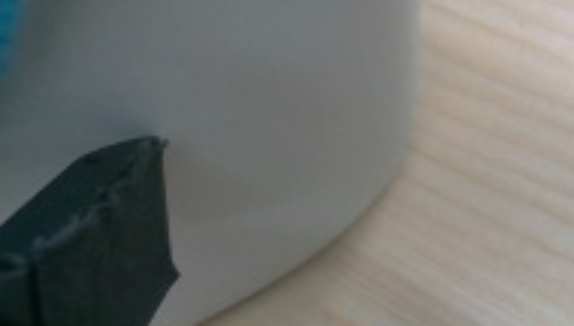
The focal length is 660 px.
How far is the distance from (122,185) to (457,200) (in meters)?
0.105

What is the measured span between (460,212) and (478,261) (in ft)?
0.045

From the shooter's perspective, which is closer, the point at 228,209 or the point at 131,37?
the point at 131,37

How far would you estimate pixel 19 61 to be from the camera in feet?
0.288

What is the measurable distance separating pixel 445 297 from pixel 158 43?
0.307ft

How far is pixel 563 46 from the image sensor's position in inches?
7.34

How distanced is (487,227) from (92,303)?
0.111 m

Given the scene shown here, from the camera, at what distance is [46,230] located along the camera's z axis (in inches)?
2.81

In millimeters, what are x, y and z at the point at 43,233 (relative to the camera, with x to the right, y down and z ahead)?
(-25, 7, 71)

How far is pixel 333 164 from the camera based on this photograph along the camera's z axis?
0.153 meters

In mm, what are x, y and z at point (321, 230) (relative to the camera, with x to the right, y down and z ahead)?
(9, 16, 162)

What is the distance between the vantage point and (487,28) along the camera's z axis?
0.640 feet

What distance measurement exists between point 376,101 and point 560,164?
54 millimetres

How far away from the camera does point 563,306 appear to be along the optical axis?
0.147 metres

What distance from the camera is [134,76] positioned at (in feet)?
0.313

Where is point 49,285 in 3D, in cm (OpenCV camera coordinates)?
(-2.3, 1.2, 6.8)

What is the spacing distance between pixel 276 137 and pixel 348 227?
0.040 meters

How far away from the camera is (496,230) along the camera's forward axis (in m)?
0.159

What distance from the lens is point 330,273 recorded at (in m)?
0.161

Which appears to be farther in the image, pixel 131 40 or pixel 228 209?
pixel 228 209
